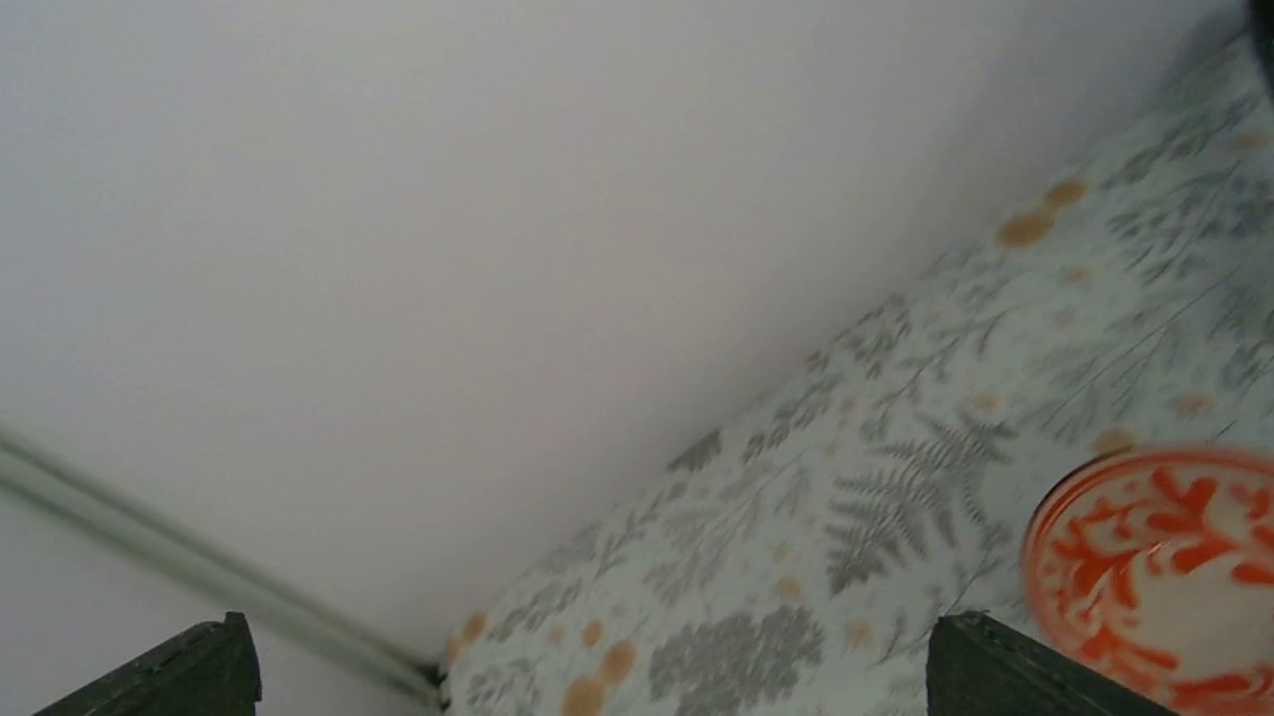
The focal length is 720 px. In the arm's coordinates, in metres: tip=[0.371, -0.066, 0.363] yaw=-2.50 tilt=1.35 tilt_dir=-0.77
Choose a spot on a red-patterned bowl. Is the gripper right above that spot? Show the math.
Red-patterned bowl: pixel (1162, 580)
Spot straight below the gripper: below the picture
Error right in the picture ≈ 0.101 m
Error up in the picture ≈ 0.138 m
Picture right, in the arm's axes = (cos(yaw), sin(yaw)) = (cos(-2.50), sin(-2.50)) = (-0.801, -0.598)
Picture up, in the arm's axes = (-sin(yaw), cos(yaw)) = (0.598, -0.801)
Move = error right × picture right + error up × picture up = 0.101 × (-0.801, -0.598) + 0.138 × (0.598, -0.801) = (0.002, -0.171) m
New position = tip + move = (0.371, -0.066) + (0.002, -0.171) = (0.373, -0.237) m
Length of the move = √(0.002² + (-0.171)²) = 0.171 m
Lined up (within 0.02 m)? 0.171 ≥ 0.02, so no
